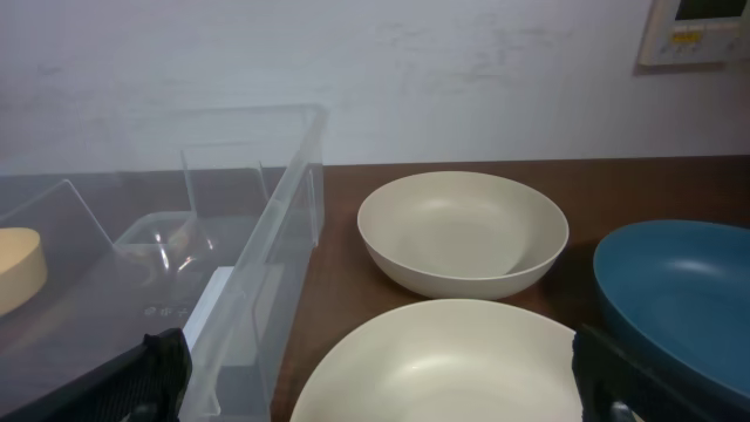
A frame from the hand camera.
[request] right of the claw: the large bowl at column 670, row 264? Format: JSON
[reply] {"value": true}
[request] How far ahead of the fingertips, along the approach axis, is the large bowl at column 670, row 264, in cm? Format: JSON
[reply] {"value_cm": 22.8}
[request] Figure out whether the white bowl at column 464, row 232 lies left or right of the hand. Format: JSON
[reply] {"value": "right"}
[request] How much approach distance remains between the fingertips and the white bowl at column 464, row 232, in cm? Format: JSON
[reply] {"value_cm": 31.3}
